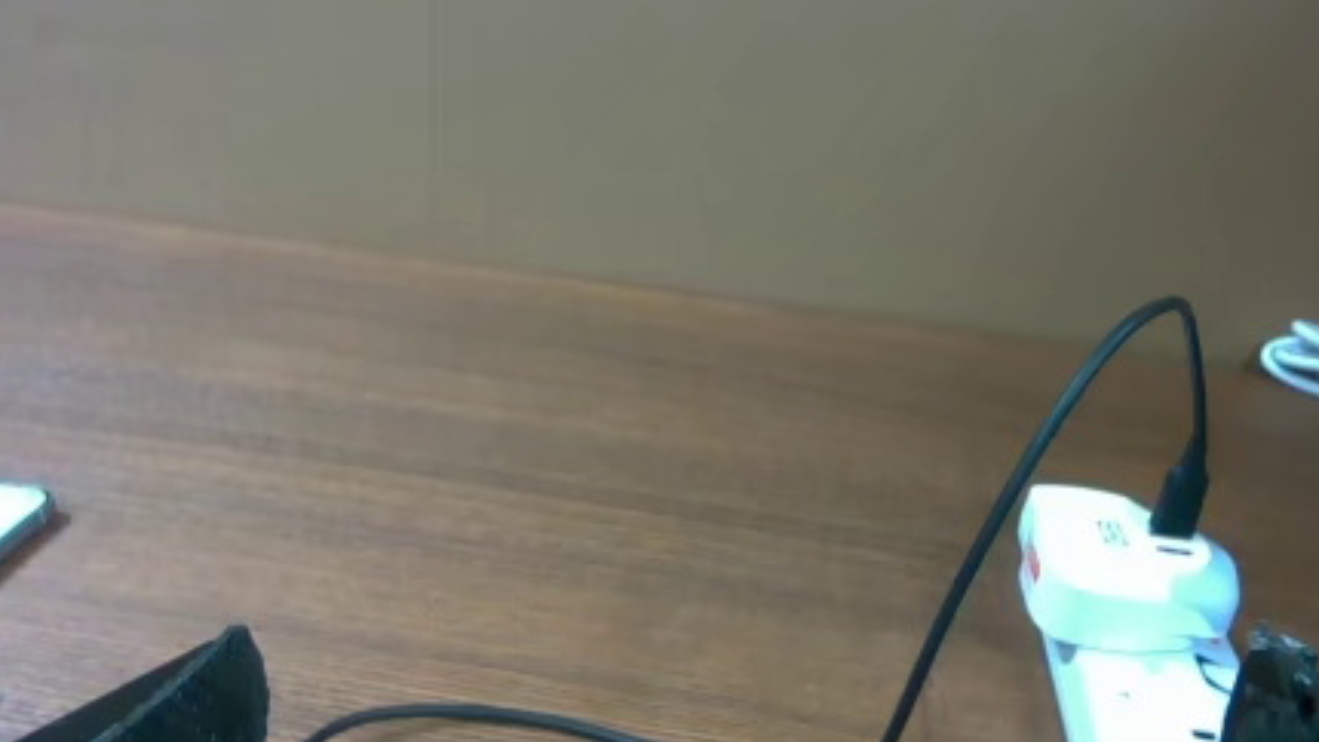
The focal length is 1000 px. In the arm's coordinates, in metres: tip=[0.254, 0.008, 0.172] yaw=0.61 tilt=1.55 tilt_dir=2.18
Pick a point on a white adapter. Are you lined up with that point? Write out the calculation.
White adapter: at (1130, 593)
Going straight down, the gripper lands: below the picture
Offset right in the picture ≈ 0.144 m
Offset up in the picture ≈ 0.192 m
Picture right, in the arm's axes = (cos(yaw), sin(yaw)) = (cos(0.61), sin(0.61)) = (0.820, 0.573)
Picture up, in the arm's axes = (-sin(yaw), cos(yaw)) = (-0.573, 0.820)
Move = offset right × picture right + offset up × picture up = 0.144 × (0.820, 0.573) + 0.192 × (-0.573, 0.820) = (0.008, 0.240) m
Goal = tip + move = (0.254, 0.008) + (0.008, 0.240) = (0.262, 0.248) m
Distance to move = √(0.008² + 0.240²) = 0.240 m
Lined up (within 0.02 m)? 0.240 ≥ 0.02, so no
